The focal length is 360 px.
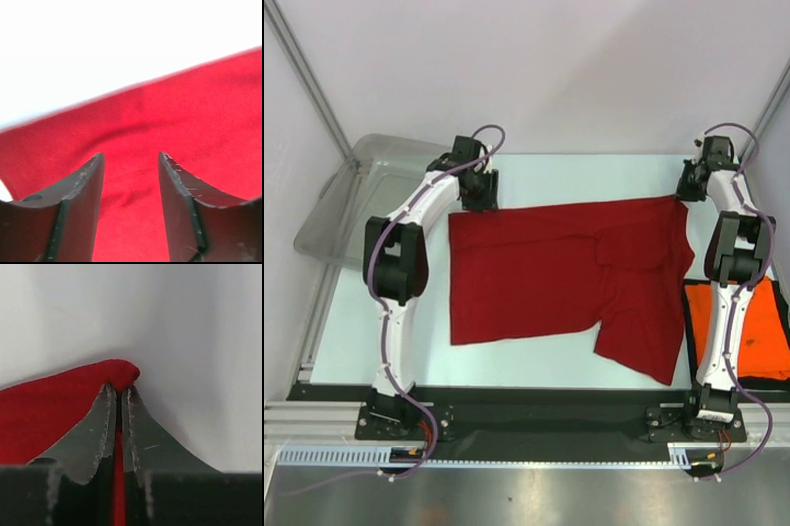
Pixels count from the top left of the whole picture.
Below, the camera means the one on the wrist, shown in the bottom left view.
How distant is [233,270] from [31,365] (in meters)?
0.101

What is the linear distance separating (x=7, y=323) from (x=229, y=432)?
0.115 m

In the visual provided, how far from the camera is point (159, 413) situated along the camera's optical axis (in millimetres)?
166

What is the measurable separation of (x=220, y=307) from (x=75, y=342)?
66 mm

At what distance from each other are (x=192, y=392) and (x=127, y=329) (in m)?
0.040

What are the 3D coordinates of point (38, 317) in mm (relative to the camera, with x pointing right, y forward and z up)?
(-44, 166, 37)

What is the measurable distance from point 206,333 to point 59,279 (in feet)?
0.229

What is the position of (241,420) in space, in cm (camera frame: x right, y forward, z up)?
(4.8, 15.8, -1.1)

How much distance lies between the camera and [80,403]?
0.561ft

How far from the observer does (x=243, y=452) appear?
161 millimetres

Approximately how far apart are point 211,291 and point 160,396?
0.050m

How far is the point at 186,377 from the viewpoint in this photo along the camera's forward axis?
158 mm

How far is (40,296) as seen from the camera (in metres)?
0.164

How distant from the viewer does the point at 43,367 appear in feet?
0.565

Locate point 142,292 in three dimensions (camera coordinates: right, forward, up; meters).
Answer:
(0.005, 0.153, 0.044)

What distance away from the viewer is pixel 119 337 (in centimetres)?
16.0

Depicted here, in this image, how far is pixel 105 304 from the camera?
15.8cm

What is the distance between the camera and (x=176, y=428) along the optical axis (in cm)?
16.6
